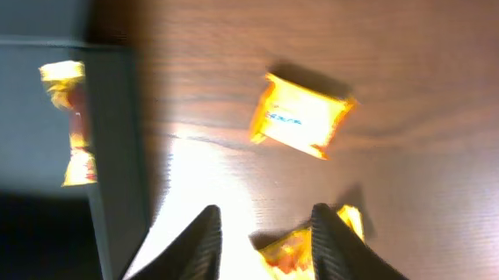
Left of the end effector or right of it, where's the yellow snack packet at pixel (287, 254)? I'm going with right.
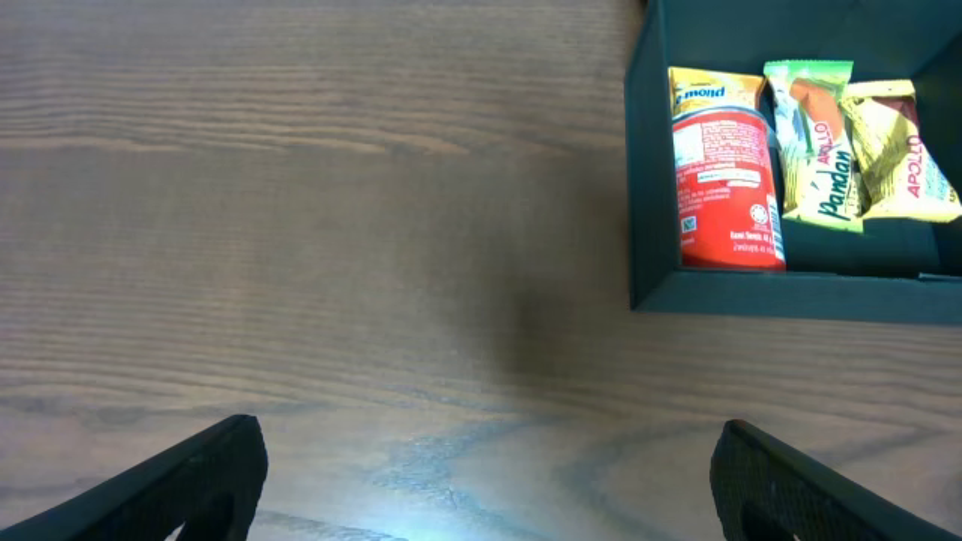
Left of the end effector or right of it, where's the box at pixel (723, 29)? I'm going with right.
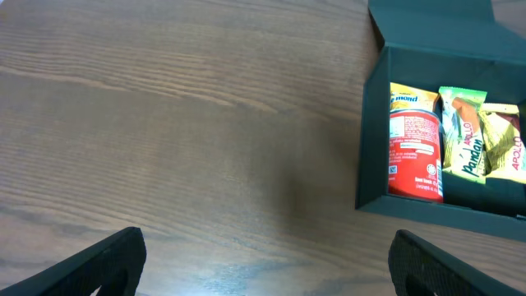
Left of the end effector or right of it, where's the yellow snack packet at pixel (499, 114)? I'm going with right.
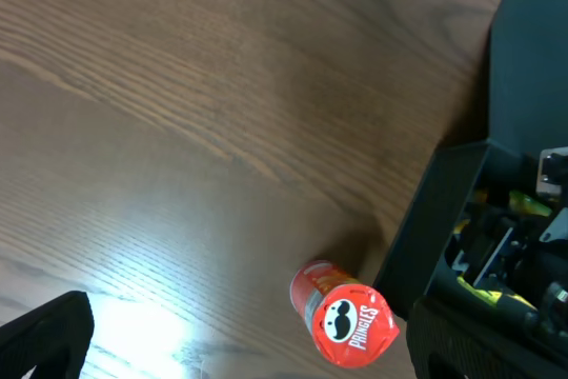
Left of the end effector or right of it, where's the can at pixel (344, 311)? I'm going with right.
